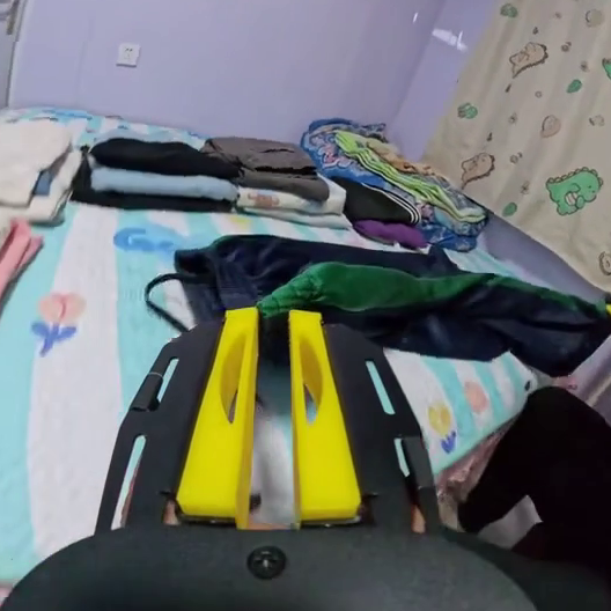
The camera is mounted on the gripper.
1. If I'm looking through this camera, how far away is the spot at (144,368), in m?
0.319 meters
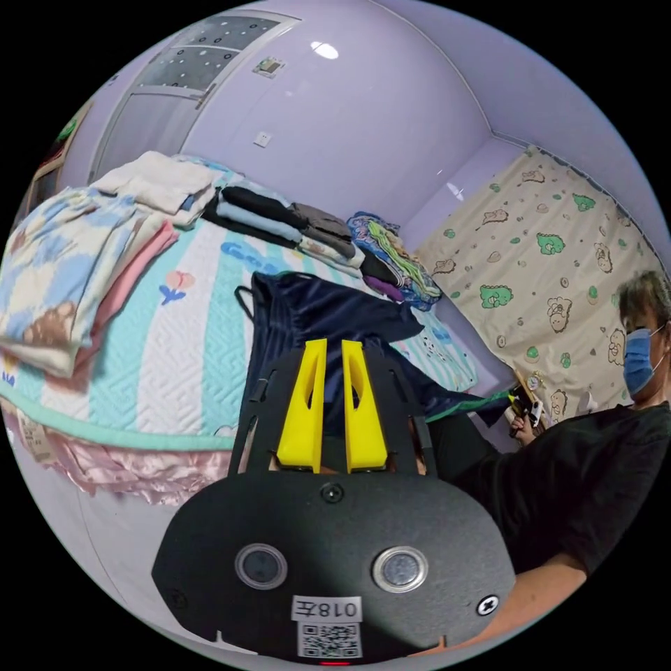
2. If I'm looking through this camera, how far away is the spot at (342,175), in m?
1.500 meters
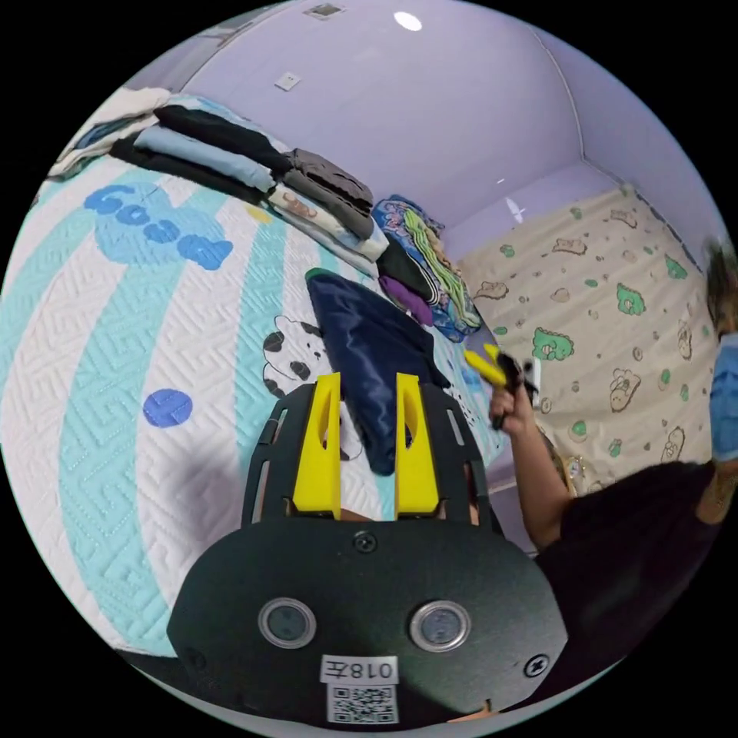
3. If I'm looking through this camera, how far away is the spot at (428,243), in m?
1.267 meters
